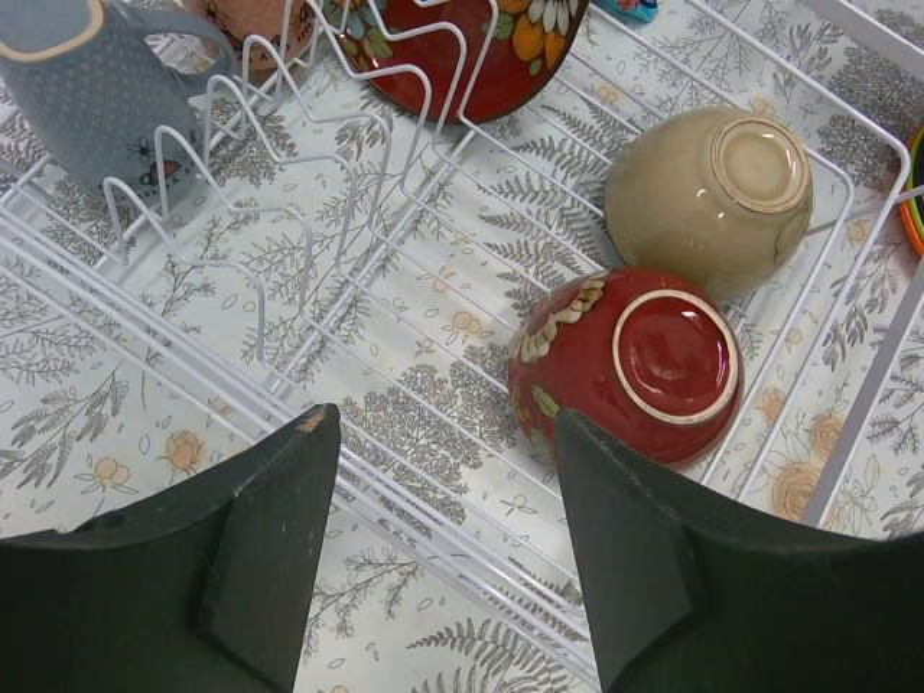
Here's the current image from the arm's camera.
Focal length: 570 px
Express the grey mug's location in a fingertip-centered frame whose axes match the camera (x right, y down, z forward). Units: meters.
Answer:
(-0.152, -0.129, 0.091)
